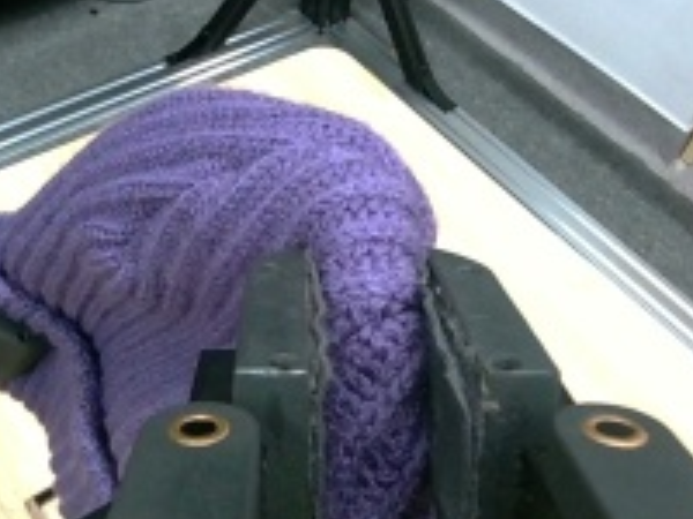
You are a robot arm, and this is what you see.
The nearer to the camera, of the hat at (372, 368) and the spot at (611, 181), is the hat at (372, 368).
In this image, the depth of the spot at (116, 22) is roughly 61 inches.
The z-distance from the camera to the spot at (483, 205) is 20 inches.
